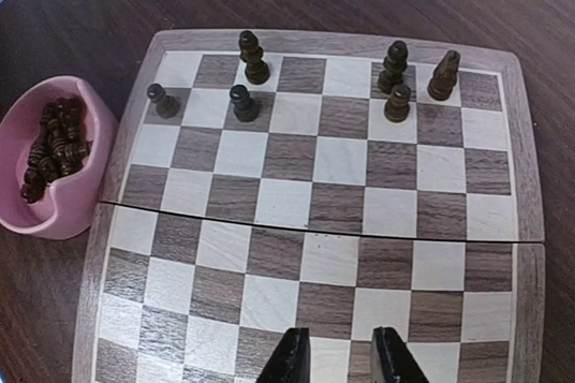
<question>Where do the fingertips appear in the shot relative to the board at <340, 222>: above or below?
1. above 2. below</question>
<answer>2. below</answer>
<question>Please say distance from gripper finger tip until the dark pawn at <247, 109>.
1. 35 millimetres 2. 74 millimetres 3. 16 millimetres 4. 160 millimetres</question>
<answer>4. 160 millimetres</answer>
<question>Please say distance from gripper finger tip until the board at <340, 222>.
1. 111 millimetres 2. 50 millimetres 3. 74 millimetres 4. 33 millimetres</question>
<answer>1. 111 millimetres</answer>
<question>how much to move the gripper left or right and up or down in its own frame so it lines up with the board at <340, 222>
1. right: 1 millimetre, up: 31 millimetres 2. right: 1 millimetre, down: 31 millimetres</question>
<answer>2. right: 1 millimetre, down: 31 millimetres</answer>
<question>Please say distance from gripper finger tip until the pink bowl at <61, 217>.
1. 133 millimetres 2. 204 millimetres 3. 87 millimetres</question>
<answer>2. 204 millimetres</answer>
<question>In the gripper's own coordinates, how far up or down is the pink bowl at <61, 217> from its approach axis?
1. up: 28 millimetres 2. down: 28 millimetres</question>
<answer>2. down: 28 millimetres</answer>
